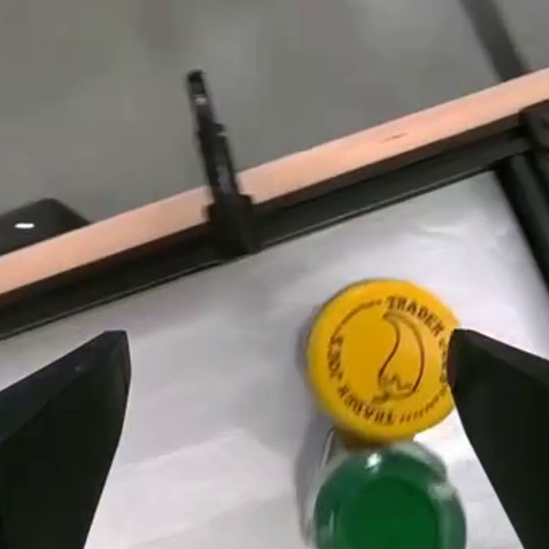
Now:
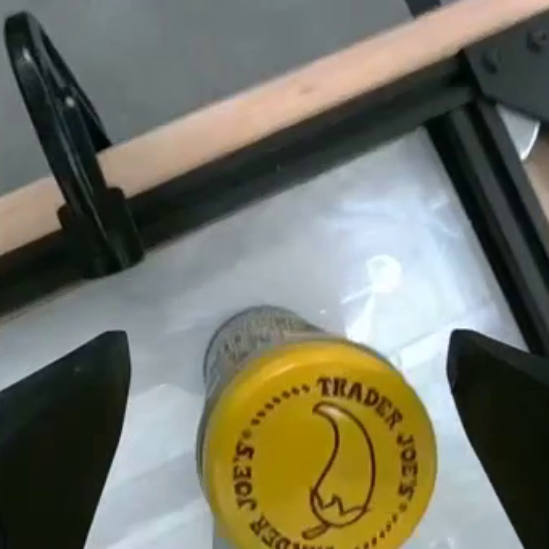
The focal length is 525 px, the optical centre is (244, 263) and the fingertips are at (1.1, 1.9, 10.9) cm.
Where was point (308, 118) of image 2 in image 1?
[394, 157]
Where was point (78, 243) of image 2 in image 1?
[221, 230]
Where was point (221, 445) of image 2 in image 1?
[321, 336]
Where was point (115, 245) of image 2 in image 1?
[244, 235]
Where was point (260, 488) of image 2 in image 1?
[345, 365]
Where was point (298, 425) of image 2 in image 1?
[373, 325]
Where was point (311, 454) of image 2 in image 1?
[380, 344]
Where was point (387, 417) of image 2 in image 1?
[432, 328]
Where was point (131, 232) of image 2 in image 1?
[255, 228]
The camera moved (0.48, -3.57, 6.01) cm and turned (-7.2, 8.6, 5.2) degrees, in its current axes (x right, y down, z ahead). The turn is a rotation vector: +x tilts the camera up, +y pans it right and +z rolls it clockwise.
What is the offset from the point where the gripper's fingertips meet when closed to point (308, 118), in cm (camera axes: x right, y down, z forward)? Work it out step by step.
Same point in image 1: (394, 157)
Lens distortion: small
With the camera's turn undone = (394, 157) rotated by (7.2, -8.6, -5.2) degrees = (302, 81)
Shift in y = 81 - 118 = -37 px
Pixels from centre = 81 - 263 = -182 px
Depth = (focal length · move down - pixels from centre · move ahead) / shift = (525 · (-3.57) - (-182) · 6.01) / (-37) = (-1874.25 - (-1093.82)) / (-37) = -780.43 / (-37) = 21.1 cm
Right of the camera = (x - centre x) · depth / focal length = (308 - 244) · 21.1 / 525 = 2.6 cm
Down from the camera = (y - centre y) · depth / focal length = (118 - 263) · 21.1 / 525 = -5.8 cm
From the fingertips = (right, down, depth) - fingertips = (2.6, -5.8, 21.1) - (1.1, 1.9, 10.9) = (1.5, -7.7, 10.2) cm
If I closed now, would that point be between the fingertips? no
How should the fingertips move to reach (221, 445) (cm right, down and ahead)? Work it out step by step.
Same point in image 1: (321, 336)
Lens distortion: small
With the camera's turn undone = (321, 336) rotated by (7.2, -8.6, -5.2) degrees = (245, 266)
Shift in y = 266 - 445 = -179 px
Pixels from centre = 266 - 263 = 3 px
Depth = (focal length · move down - pixels from centre · move ahead) / shift = (525 · (-3.57) - 3 · 6.01) / (-179) = (-1874.25 - 18.03) / (-179) = -1892.28 / (-179) = 10.6 cm
Right of the camera = (x - centre x) · depth / focal length = (221 - 244) · 10.6 / 525 = -0.5 cm
Down from the camera = (y - centre y) · depth / focal length = (445 - 263) · 10.6 / 525 = 3.7 cm
From the fingertips = (right, down, depth) - fingertips = (-0.5, 3.7, 10.6) - (1.1, 1.9, 10.9) = (-1.6, 1.8, -0.3) cm
If I closed now, would that point be between the fingertips? maybe
